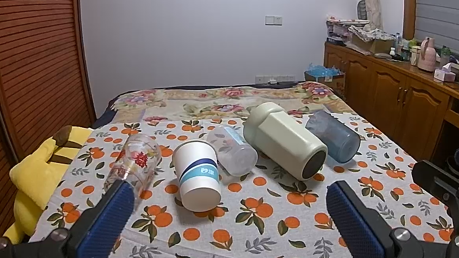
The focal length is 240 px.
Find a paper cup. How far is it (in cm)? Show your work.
Pixel: (194, 157)
Edge pixels: (178, 179), (217, 172)
Apparent span = sqrt((217 - 178)^2 + (179 - 172)^2) = 40 px
Actual span: about 5.3 cm
Depth = focal length * actual span / apparent span = 240 * 5.3 / 40 = 31.8 cm
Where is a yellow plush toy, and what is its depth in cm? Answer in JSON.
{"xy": [38, 173], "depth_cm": 42.9}
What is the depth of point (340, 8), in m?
2.252
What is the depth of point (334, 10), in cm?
225.7
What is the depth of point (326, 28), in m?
2.326
